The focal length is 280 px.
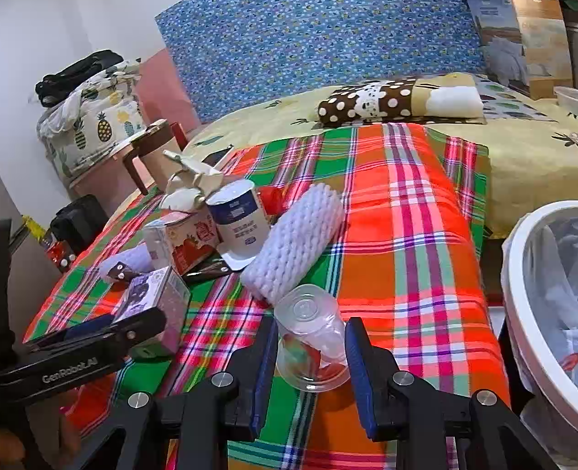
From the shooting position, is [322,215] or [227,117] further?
[227,117]

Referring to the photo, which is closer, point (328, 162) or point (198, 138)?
point (328, 162)

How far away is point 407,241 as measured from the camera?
209 mm

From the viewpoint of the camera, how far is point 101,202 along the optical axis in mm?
1129

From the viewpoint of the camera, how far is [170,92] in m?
1.446

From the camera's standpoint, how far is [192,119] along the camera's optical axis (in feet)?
5.062

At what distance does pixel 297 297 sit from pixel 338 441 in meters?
0.079

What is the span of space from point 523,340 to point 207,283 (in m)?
0.256

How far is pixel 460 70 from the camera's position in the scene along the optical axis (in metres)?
1.043

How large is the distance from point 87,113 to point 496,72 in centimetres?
181.4

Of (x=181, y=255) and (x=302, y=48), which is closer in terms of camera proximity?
(x=181, y=255)

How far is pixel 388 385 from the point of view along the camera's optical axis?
71 mm

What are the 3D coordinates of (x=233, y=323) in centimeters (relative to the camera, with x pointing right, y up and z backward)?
(-4.3, -6.6, -20.3)

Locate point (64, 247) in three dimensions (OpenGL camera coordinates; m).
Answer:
(-1.028, -0.031, -0.982)

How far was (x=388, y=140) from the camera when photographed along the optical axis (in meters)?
0.372

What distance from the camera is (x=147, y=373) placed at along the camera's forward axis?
0.181 meters

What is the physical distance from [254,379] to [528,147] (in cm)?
66.4

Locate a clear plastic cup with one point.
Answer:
(311, 340)
